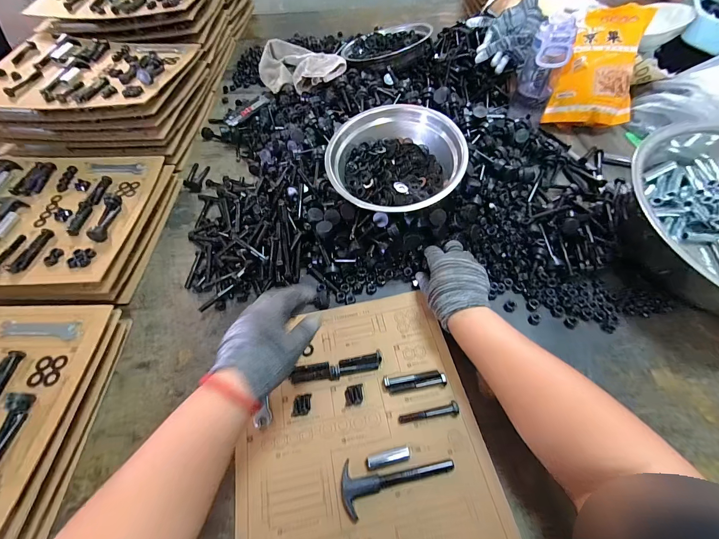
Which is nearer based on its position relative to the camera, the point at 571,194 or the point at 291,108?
the point at 571,194

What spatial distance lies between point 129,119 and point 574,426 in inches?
33.54

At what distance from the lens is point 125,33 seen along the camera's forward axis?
0.75 metres

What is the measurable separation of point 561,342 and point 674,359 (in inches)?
5.72

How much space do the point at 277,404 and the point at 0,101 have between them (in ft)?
2.61

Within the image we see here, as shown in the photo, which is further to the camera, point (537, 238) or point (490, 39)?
point (490, 39)

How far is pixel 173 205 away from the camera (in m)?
0.63

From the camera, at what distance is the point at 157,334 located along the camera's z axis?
492mm

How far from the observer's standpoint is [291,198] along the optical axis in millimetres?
565

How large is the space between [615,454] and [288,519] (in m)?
0.34

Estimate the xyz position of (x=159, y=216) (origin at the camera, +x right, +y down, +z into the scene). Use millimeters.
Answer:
(-383, -102, 602)

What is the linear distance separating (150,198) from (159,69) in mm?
302

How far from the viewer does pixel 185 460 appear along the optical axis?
257 mm

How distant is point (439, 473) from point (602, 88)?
0.82 meters

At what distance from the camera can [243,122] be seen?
2.382 ft

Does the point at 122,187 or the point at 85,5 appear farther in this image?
the point at 85,5

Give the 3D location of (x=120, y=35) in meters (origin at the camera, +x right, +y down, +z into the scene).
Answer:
(-0.575, -0.562, 0.752)

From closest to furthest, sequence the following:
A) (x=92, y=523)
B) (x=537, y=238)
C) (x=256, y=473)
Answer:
(x=92, y=523) → (x=256, y=473) → (x=537, y=238)

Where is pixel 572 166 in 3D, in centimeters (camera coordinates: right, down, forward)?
(43.4, -21.0, 65.9)

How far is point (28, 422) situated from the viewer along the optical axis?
365mm

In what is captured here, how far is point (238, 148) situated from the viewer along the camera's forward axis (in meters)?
0.73

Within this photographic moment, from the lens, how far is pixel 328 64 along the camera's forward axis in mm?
672

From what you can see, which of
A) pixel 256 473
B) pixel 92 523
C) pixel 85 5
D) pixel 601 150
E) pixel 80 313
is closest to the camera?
pixel 92 523
